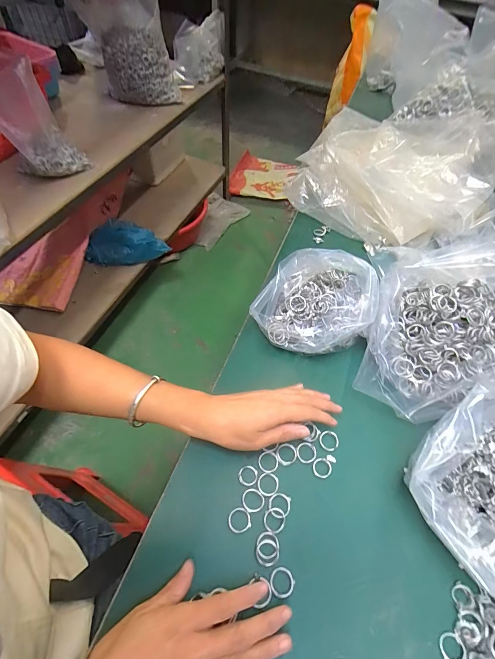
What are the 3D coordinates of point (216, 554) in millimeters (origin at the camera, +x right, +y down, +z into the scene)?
(-29, 212, 306)

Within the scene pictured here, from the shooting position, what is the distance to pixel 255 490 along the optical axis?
0.34 metres

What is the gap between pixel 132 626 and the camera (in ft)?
0.83

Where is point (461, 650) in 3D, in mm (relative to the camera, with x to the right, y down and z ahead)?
(185, 278, 281)

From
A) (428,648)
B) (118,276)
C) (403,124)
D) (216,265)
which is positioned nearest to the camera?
(428,648)

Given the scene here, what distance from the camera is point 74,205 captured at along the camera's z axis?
73.5cm

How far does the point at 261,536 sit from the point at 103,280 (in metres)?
1.02

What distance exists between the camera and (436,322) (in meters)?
0.39

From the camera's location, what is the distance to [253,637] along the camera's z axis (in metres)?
0.26

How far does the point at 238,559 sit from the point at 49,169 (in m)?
0.89

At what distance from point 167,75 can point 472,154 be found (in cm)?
83.6

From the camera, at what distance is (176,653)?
24.3 centimetres

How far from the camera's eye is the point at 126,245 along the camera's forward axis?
1.11 metres

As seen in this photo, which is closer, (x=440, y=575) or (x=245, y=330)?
(x=440, y=575)

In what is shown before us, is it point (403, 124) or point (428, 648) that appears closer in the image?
point (428, 648)

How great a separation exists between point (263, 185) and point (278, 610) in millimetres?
1753

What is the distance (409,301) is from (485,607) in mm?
316

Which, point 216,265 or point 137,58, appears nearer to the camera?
point 137,58

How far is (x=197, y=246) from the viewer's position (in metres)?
1.48

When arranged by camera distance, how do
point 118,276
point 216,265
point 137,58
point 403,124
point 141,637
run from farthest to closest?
point 216,265 → point 118,276 → point 137,58 → point 403,124 → point 141,637

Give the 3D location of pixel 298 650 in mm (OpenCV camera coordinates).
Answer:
(44, 275, 278)

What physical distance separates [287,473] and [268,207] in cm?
153.7

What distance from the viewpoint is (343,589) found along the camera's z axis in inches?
12.01
